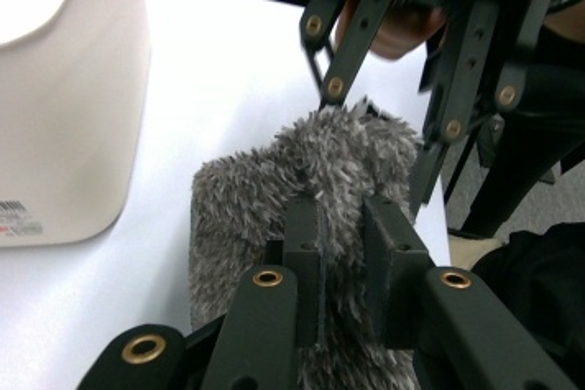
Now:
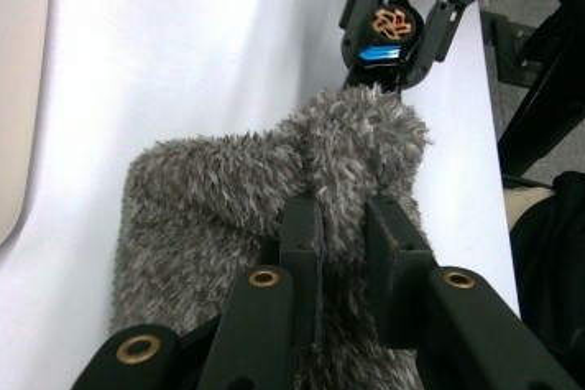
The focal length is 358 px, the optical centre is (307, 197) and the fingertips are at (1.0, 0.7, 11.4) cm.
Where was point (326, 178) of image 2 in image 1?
[322, 183]
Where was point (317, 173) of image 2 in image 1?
[314, 178]
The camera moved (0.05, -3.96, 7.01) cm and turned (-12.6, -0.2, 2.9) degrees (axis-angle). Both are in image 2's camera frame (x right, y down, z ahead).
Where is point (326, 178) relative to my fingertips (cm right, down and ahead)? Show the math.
Match in image 1: (322, 183)
Lens distortion: small
Without the rotation = (322, 183) rotated by (12.6, 0.2, -2.9) degrees = (321, 101)
Shift in y = 101 - 178 = -77 px
Pixels from centre = 101 - 197 = -96 px
Depth = (focal length · move down - pixels from centre · move ahead) / shift = (358 · (-3.96) - (-96) · 7.01) / (-77) = (-1417.68 - (-672.96)) / (-77) = -744.72 / (-77) = 9.7 cm
Right of the camera = (x - centre x) · depth / focal length = (326 - 307) · 9.7 / 358 = 0.5 cm
Down from the camera = (y - centre y) · depth / focal length = (178 - 197) · 9.7 / 358 = -0.5 cm
Offset = (right, down, depth) - fingertips = (0.5, -0.5, 9.7) - (1.0, 0.7, 11.4) = (-0.5, -1.2, -1.7) cm
Would closing now pinch that exact spot? maybe
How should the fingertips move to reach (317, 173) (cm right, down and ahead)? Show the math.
Match in image 1: (314, 178)
Lens distortion: small
Without the rotation = (314, 178) rotated by (12.6, 0.2, -2.9) degrees = (312, 96)
Shift in y = 96 - 173 = -77 px
Pixels from centre = 96 - 197 = -101 px
Depth = (focal length · move down - pixels from centre · move ahead) / shift = (358 · (-3.96) - (-101) · 7.01) / (-77) = (-1417.68 - (-708.01)) / (-77) = -709.67 / (-77) = 9.2 cm
Right of the camera = (x - centre x) · depth / focal length = (317 - 307) · 9.2 / 358 = 0.3 cm
Down from the camera = (y - centre y) · depth / focal length = (173 - 197) · 9.2 / 358 = -0.6 cm
Offset = (right, down, depth) - fingertips = (0.3, -0.6, 9.2) - (1.0, 0.7, 11.4) = (-0.7, -1.3, -2.2) cm
Would closing now pinch that exact spot? no
